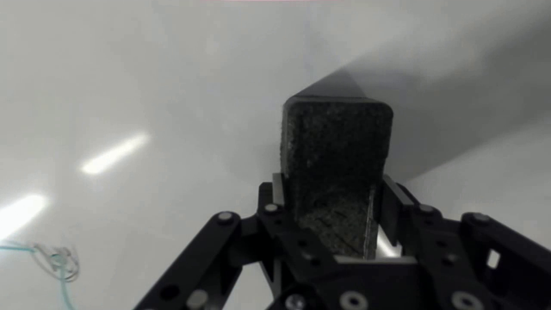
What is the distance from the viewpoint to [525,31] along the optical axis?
14.9 centimetres

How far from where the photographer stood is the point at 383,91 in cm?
16.0

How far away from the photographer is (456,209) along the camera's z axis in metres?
0.184

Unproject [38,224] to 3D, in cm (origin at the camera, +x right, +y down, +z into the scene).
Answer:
(-13.3, 4.0, 16.9)

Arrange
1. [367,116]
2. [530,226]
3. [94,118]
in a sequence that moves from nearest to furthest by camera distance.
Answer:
1. [367,116]
2. [94,118]
3. [530,226]

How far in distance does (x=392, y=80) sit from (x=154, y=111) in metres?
0.128

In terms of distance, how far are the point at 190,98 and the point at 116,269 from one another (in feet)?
0.373

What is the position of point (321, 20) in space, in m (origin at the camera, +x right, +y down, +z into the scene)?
(0.025, -0.067, 0.146)

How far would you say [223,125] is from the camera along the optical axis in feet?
0.530

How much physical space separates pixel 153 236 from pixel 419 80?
175 millimetres

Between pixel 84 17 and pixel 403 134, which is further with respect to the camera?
pixel 403 134

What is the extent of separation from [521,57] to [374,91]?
76 mm

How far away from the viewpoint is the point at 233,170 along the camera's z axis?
17.0 centimetres

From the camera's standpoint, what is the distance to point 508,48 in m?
0.152

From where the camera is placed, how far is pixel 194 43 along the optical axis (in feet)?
0.477

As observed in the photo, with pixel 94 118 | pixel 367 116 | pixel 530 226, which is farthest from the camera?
pixel 530 226

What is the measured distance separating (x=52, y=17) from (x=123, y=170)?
0.264ft

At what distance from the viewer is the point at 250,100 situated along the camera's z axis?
0.158m

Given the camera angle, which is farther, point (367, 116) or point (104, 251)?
point (104, 251)

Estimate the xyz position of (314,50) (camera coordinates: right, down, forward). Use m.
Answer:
(0.022, -0.054, 0.151)

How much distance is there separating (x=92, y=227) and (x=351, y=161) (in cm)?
15.1

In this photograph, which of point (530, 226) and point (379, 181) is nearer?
point (379, 181)

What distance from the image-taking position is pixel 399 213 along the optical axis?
0.129 meters
